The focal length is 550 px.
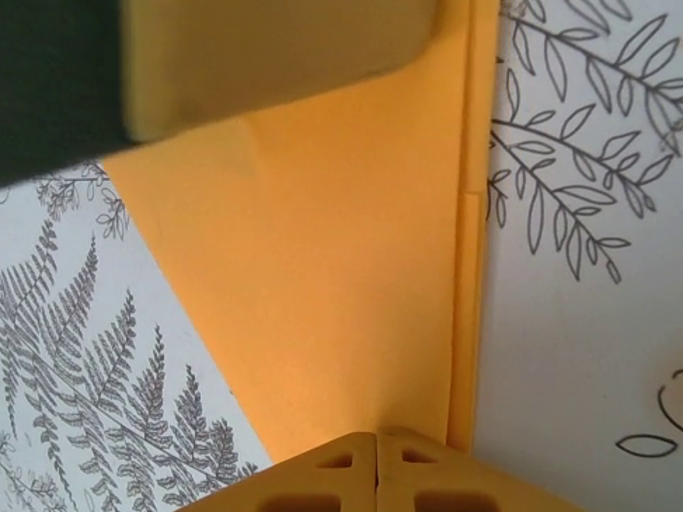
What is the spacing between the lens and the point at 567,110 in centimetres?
6.5

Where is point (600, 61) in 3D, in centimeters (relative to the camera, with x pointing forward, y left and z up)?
(6.2, -3.0, 2.2)

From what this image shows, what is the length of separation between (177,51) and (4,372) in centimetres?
19.9

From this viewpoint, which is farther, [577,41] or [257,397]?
[257,397]

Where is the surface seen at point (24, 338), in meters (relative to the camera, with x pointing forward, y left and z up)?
(0.184, 0.103, -0.027)

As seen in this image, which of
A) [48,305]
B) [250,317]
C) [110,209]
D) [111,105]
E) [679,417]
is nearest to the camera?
[111,105]

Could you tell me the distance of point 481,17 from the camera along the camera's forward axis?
6.8 cm

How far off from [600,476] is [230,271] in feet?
0.238

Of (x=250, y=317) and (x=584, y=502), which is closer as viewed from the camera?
(x=584, y=502)

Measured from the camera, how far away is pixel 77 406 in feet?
0.557

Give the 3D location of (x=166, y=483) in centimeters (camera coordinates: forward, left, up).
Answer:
(14.5, 4.5, -5.9)

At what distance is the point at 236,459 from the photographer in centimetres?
12.3

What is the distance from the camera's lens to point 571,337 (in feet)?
0.231

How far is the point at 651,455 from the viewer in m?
0.067

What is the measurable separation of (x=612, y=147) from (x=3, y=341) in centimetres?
20.4

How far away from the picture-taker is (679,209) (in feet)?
0.195

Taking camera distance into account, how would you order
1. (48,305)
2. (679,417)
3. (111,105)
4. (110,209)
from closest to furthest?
(111,105) < (679,417) < (110,209) < (48,305)

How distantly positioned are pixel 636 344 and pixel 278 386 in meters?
0.065

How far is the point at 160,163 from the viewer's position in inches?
4.58

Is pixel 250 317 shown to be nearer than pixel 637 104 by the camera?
No

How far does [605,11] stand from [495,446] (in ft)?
0.197

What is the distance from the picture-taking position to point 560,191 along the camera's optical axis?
0.222ft

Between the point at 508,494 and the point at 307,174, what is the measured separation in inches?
2.19
